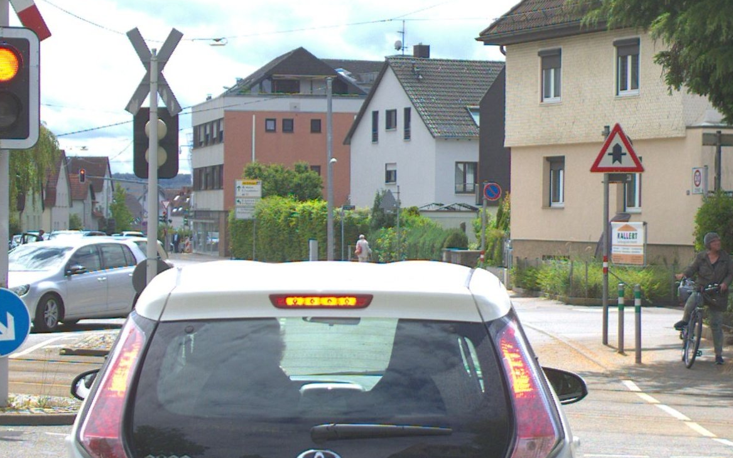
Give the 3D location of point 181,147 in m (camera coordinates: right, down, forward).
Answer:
(-2.66, -1.17, 30.96)

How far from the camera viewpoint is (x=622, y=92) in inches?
2147

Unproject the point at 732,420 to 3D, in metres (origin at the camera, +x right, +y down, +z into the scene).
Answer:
(3.55, 1.84, 20.80)

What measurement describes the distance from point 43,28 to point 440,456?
13.0 m

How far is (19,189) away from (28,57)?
5911 cm

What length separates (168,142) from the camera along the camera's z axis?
3079cm

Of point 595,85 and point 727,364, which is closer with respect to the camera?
point 727,364

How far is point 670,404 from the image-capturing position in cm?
2249

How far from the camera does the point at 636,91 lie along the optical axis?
2127 inches

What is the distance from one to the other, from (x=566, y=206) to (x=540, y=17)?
514 cm

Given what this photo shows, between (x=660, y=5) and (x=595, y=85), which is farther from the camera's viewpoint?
(x=595, y=85)

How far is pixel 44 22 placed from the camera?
18.3 m

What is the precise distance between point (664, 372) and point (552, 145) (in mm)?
32200

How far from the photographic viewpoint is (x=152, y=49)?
30.7 m

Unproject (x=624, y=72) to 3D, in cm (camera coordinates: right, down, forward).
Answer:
(652, -395, 5455)

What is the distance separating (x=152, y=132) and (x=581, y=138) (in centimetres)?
2691

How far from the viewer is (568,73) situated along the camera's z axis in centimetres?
5724

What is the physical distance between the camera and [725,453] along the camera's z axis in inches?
686

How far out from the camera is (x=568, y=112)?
57149 millimetres

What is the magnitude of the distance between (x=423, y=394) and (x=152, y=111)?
991 inches
